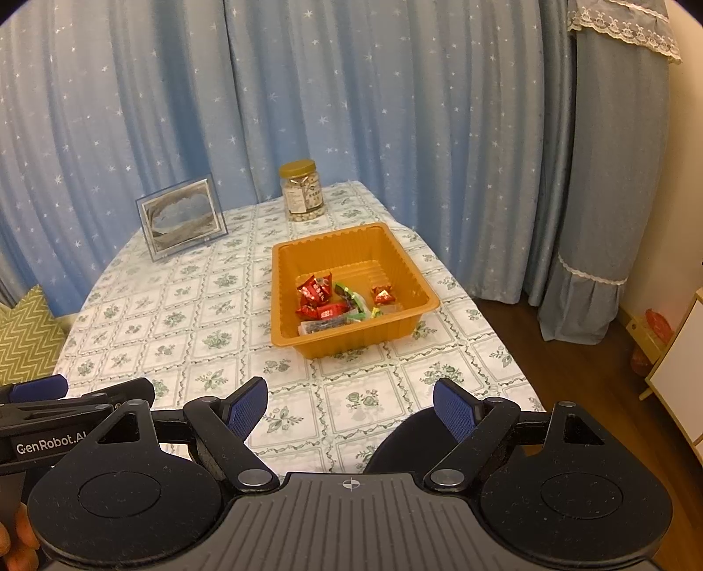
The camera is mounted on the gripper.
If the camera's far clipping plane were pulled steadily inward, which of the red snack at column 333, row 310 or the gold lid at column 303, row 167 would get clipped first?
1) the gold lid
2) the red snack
1)
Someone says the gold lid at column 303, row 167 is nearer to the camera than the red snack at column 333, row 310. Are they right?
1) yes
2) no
2)
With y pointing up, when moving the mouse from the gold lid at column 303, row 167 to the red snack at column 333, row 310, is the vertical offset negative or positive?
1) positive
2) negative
2)
